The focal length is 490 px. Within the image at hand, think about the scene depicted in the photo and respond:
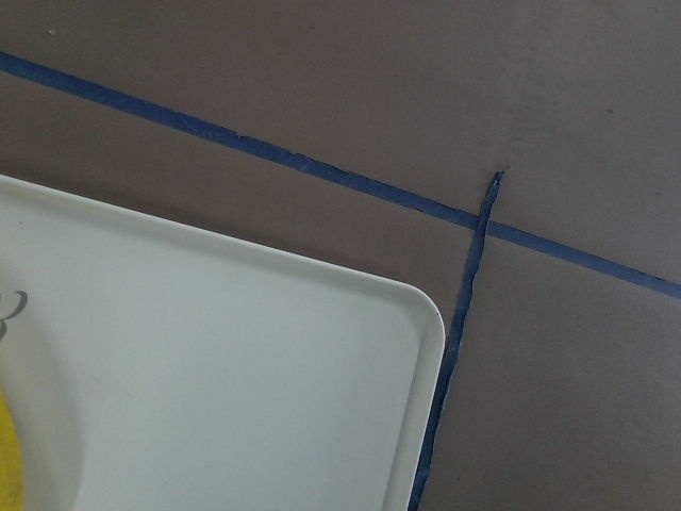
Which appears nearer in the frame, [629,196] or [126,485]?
[126,485]

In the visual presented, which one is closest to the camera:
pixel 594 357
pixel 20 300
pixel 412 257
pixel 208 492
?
pixel 20 300

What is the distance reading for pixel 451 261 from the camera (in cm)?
32.3

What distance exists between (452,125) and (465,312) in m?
0.123

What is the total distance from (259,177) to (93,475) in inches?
7.32

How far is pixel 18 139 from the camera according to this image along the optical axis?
0.848 ft

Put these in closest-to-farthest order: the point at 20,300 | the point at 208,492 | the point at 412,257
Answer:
the point at 20,300 < the point at 208,492 < the point at 412,257

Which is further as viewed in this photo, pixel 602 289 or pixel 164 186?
pixel 602 289

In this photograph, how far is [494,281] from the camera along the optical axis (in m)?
0.332

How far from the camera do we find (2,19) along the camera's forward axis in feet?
0.845

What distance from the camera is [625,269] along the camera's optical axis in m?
0.360

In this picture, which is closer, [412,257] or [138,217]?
[138,217]

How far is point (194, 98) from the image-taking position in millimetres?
282

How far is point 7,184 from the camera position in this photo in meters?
0.251

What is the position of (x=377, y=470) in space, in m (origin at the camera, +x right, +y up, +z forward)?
(0.022, -0.130, 0.304)

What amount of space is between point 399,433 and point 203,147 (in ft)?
0.686

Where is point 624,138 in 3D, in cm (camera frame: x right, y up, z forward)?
(20.7, 8.7, 36.2)

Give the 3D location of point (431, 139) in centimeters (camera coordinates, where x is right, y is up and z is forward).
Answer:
(5.9, 7.7, 32.1)

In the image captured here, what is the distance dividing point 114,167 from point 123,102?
37 mm

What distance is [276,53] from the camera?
0.295 metres

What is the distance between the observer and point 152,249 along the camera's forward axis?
273 mm

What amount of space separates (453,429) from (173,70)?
0.278 metres

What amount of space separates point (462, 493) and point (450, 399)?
6.2cm
